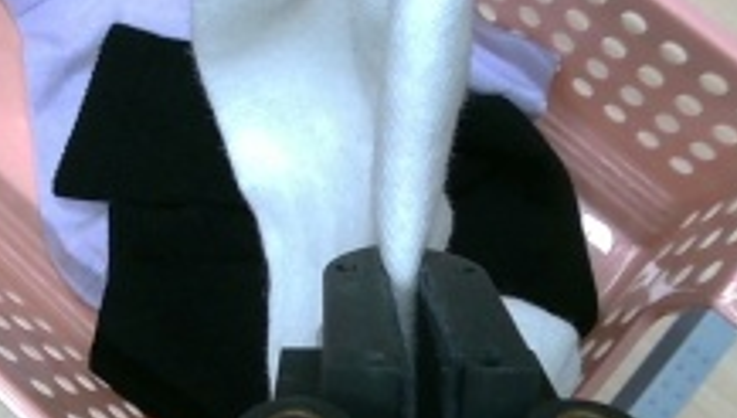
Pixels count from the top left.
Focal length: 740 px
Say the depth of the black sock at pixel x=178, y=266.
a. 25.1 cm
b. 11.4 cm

a

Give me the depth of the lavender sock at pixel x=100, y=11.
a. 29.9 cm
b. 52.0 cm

a

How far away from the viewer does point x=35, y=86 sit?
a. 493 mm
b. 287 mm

b

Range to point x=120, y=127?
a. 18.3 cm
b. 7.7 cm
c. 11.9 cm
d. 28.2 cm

d

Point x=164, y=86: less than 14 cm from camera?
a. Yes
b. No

b

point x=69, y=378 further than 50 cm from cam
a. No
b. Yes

a

